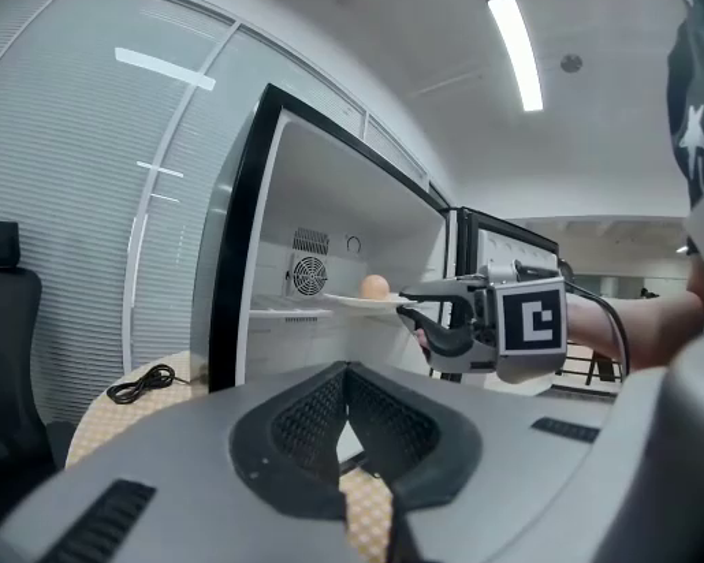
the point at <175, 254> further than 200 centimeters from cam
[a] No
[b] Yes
a
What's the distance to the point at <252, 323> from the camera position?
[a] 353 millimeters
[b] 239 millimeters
a
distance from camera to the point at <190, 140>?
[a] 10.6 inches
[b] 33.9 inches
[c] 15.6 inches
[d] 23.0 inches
d
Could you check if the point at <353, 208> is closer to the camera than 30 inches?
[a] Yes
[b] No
a
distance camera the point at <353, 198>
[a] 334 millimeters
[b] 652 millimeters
a
